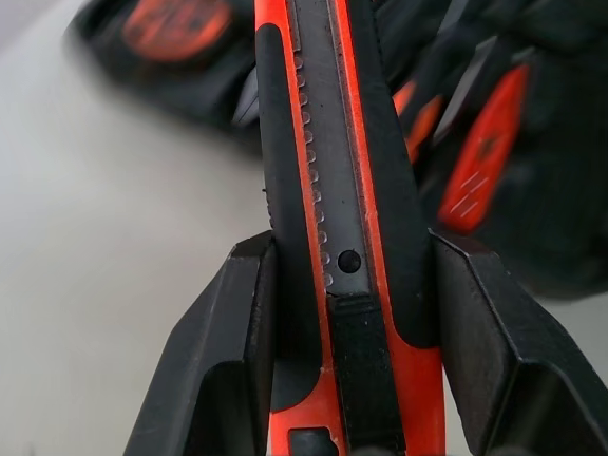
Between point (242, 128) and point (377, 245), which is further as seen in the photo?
point (242, 128)

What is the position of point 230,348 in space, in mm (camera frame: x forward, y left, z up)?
(61, 11, -18)

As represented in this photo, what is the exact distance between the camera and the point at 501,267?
2.83 inches

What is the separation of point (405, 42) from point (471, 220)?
0.321 ft

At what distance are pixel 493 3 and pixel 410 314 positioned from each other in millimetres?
223

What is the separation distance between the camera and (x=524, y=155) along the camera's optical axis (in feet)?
0.63

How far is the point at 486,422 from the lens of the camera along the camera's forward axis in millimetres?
65

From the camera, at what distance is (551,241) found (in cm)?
17.9

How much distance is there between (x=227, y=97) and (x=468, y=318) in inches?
5.89

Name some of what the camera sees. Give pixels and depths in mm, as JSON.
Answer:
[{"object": "orange-black utility knife", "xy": [333, 179], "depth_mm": 95}]

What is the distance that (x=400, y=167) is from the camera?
0.09 metres

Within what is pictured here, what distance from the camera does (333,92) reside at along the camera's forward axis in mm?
100

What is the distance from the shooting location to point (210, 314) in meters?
0.07

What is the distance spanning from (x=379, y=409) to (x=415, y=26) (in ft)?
0.64

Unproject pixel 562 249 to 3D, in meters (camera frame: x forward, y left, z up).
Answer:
(0.177, -0.112, -0.009)

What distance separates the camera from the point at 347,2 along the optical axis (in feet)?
0.34

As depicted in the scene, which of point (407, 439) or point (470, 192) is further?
point (470, 192)

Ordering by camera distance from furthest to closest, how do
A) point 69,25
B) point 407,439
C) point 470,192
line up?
point 69,25 > point 470,192 > point 407,439
